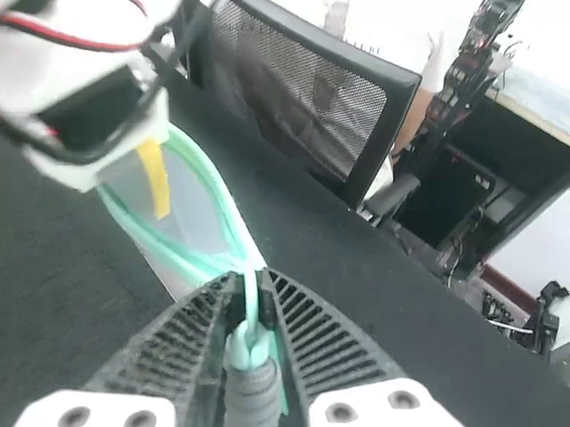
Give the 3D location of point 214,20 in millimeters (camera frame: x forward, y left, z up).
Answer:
(549, 107, 263)

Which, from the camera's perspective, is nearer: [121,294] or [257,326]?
[257,326]

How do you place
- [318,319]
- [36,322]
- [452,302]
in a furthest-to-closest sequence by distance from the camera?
1. [452,302]
2. [36,322]
3. [318,319]

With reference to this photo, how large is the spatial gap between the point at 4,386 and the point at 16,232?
0.13 meters

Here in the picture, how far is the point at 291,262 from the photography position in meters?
0.40

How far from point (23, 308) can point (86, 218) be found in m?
0.09

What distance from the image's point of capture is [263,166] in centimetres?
48.3

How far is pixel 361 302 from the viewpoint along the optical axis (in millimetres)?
393

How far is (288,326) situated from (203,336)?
0.02 metres

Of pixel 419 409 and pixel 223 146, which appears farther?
pixel 223 146

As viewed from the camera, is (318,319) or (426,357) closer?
(318,319)

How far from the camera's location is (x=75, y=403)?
2.87 inches

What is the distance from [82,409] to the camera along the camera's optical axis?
0.238ft

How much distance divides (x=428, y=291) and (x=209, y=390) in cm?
37.9

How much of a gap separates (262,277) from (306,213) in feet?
1.07

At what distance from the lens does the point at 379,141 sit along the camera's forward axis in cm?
50.3

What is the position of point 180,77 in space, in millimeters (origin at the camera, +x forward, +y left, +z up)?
(559, 157, 189)

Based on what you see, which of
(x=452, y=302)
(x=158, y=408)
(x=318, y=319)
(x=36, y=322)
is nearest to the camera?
(x=158, y=408)

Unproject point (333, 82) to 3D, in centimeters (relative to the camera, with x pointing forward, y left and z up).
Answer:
(48.2, -4.8, 15.8)

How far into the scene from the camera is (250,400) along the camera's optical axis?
12.0 cm

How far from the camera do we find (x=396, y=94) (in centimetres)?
44.2

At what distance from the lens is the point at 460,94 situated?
0.86 meters

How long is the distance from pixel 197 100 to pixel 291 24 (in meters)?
0.16
